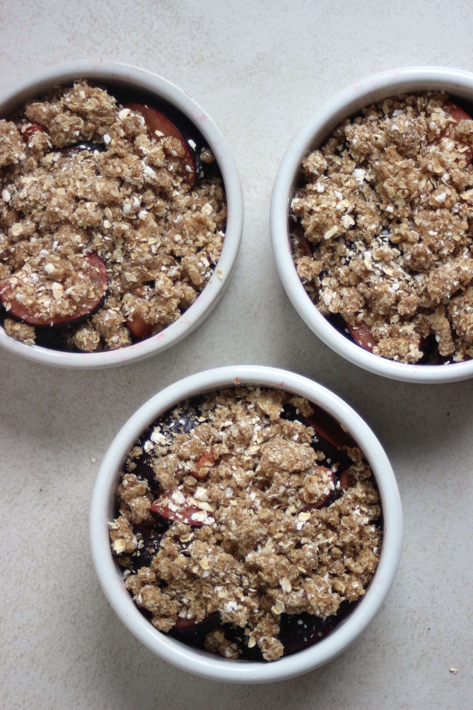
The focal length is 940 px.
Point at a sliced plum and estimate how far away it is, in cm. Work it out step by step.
Position in the image: (169, 131)
Edge pixels: (140, 103), (196, 172)
Span in pixels = √((196 - 140)² + (172 - 103)²) = 89 px
True span ≈ 3.5 cm
Distance from the camera = focal length · true span / span in pixels = 940 · 3.5 / 89 = 37.0 cm
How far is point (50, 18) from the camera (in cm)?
40.8
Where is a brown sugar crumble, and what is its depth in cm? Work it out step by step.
Position in the image: (243, 521)
Edge pixels: (124, 472), (371, 574)
Span in pixels = √((371 - 124)² + (574 - 472)²) = 267 px
True span ≈ 10.0 cm
Distance from the camera = focal length · true span / span in pixels = 940 · 10.0 / 267 = 35.2 cm
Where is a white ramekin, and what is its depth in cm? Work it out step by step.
Position in the image: (198, 655)
Edge pixels: (208, 370), (276, 679)
Span in pixels = √((276 - 208)² + (679 - 370)²) = 316 px
True span ≈ 11.9 cm
Distance from the camera = focal length · true span / span in pixels = 940 · 11.9 / 316 = 35.4 cm
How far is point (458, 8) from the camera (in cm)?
40.4
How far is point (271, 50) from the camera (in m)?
0.406
